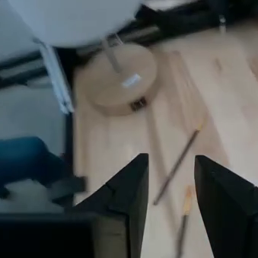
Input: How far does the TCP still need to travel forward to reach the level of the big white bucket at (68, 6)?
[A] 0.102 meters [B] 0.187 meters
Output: [B] 0.187 meters
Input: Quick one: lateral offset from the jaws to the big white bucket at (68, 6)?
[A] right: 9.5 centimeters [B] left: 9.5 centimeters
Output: [B] left: 9.5 centimeters
